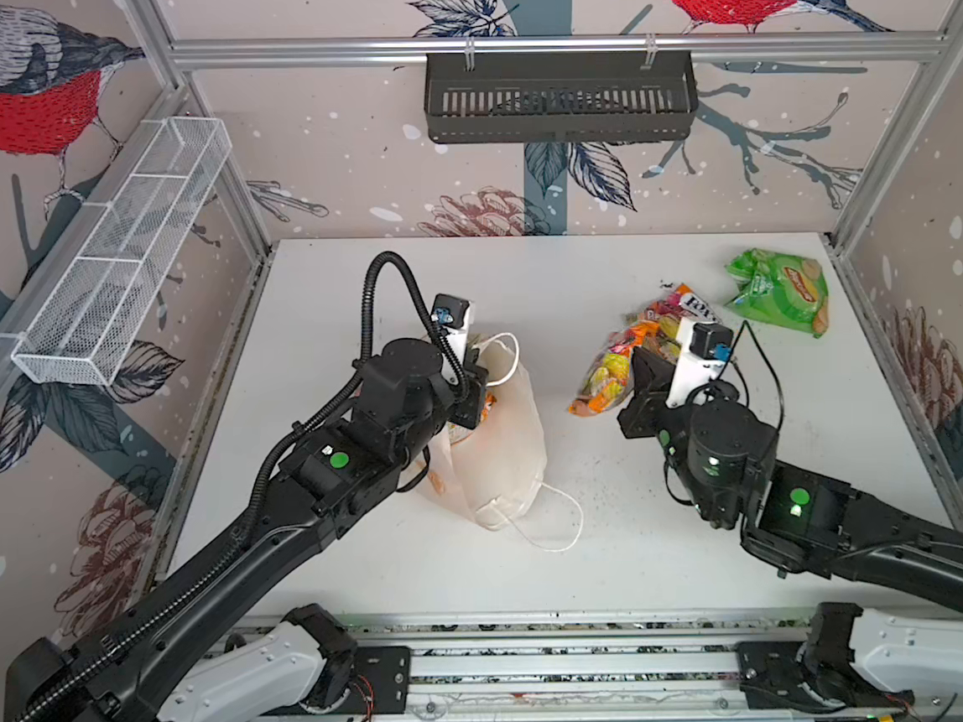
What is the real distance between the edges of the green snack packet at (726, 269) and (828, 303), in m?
0.181
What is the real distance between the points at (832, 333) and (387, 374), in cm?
87.2
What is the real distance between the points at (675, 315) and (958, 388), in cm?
43.5
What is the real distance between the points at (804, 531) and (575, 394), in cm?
29.8
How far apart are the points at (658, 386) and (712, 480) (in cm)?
12.7
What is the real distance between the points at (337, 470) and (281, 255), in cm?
81.4
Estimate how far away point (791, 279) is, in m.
1.072
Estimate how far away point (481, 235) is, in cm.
125.2
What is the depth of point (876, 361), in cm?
105.9
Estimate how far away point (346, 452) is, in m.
0.537
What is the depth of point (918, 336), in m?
1.032
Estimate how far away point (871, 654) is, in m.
0.608
